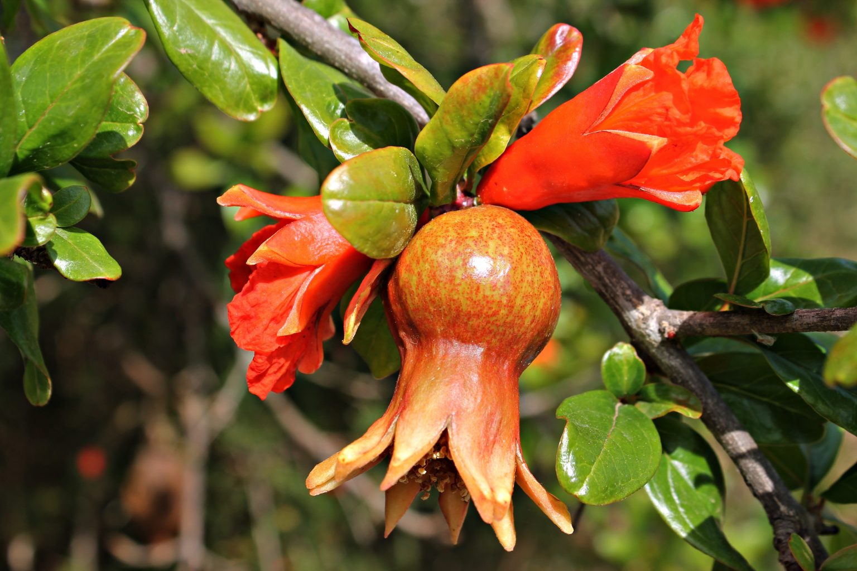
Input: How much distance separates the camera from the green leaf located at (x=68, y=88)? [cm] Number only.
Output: 18.0
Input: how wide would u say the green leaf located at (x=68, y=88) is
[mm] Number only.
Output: 18
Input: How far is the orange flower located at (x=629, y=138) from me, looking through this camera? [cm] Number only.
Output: 17.9
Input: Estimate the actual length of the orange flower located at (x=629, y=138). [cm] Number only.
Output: 5.2
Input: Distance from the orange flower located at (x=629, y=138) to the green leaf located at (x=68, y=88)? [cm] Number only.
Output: 10.0
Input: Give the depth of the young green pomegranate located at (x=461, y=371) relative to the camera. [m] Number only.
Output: 0.180
